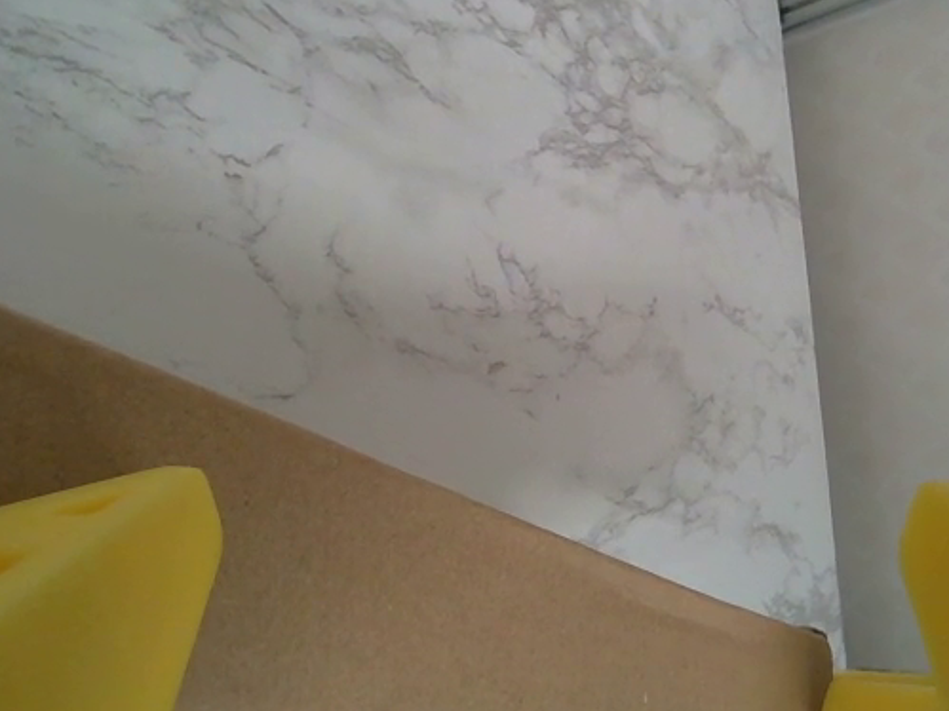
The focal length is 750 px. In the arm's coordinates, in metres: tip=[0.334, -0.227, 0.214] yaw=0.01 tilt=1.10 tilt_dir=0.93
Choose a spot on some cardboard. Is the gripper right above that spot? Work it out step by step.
Cardboard: at (385, 607)
Spot straight below the gripper: (346, 504)
Error right in the picture ≈ 0.008 m
Error up in the picture ≈ -0.016 m
Picture right, in the arm's axes = (cos(yaw), sin(yaw)) = (cos(0.01), sin(0.01)) = (1.000, 0.010)
Picture up, in the arm's axes = (-sin(yaw), cos(yaw)) = (-0.010, 1.000)
Move = error right × picture right + error up × picture up = 0.008 × (1.000, 0.010) + (-0.016) × (-0.010, 1.000) = (0.008, -0.016) m
Target = tip + move = (0.334, -0.227) + (0.008, -0.016) = (0.342, -0.243) m
Distance to move = √(0.008² + (-0.016)²) = 0.018 m
Lined up (within 0.02 m)? 0.018 < 0.02, so yes
